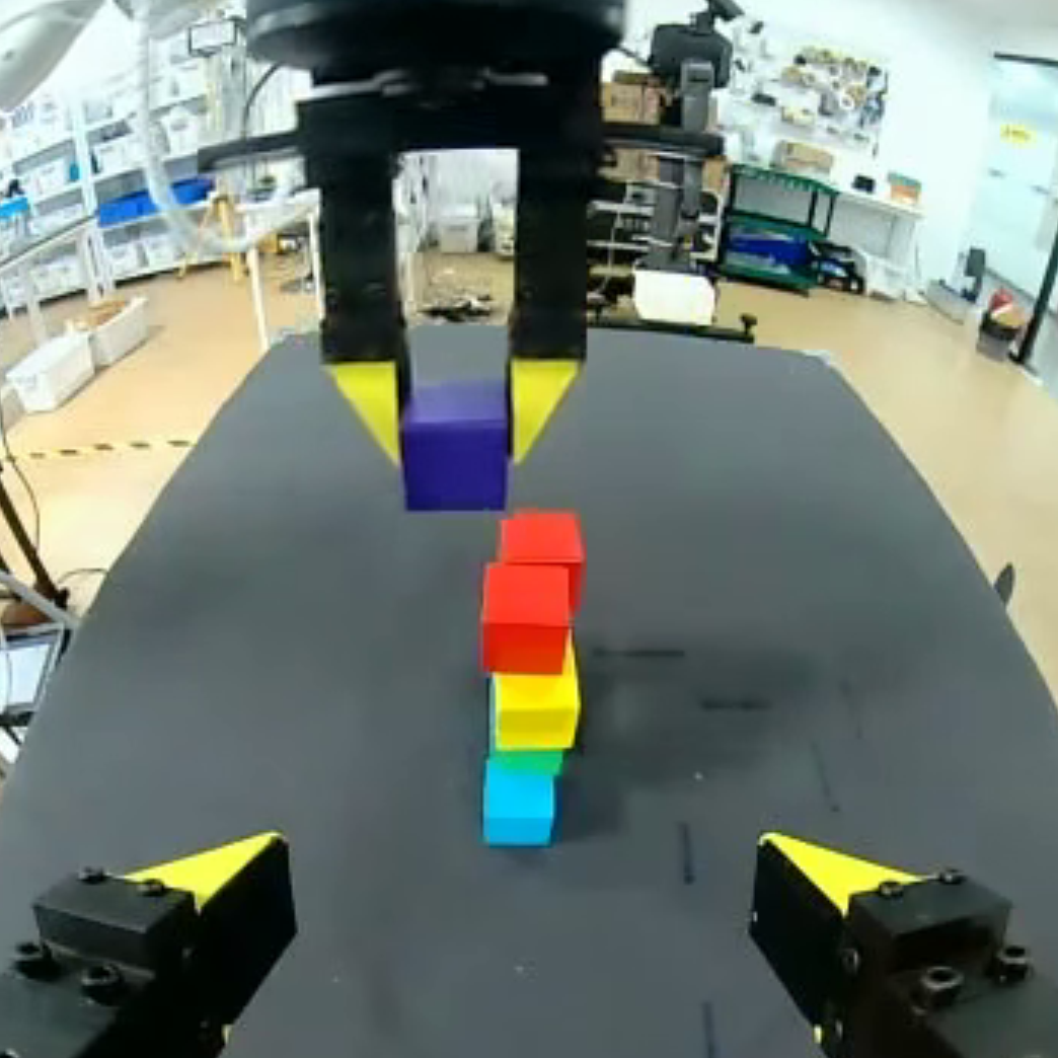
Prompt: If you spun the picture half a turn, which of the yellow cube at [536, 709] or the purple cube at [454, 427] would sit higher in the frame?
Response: The yellow cube.

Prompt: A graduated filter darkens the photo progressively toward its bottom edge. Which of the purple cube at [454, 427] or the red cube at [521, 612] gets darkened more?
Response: The red cube.

